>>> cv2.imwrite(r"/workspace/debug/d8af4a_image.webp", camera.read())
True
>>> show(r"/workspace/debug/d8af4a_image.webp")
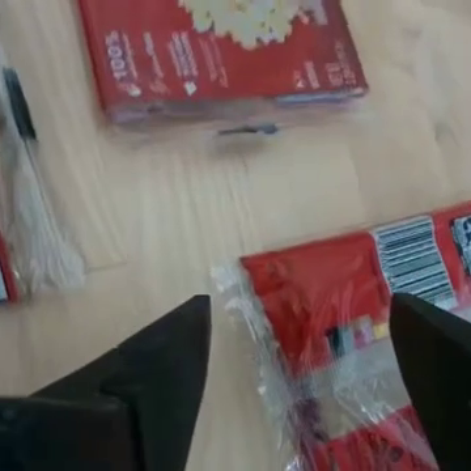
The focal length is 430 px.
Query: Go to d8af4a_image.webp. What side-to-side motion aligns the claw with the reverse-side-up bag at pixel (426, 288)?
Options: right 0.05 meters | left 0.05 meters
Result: right 0.05 meters
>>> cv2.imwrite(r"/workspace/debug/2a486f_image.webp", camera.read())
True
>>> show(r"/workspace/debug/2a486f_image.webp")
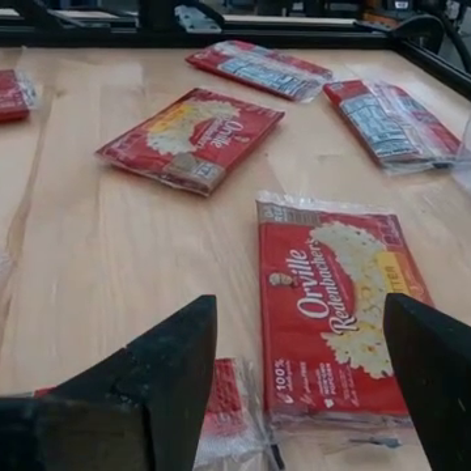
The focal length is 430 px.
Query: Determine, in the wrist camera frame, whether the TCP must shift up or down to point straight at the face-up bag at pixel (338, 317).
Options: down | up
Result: down
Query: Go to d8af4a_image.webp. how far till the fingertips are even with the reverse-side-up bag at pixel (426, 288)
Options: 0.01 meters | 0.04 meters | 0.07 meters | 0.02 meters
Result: 0.04 meters
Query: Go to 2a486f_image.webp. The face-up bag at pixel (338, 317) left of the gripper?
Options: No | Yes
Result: No
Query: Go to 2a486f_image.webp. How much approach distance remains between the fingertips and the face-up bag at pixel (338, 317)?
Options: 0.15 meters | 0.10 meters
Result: 0.10 meters
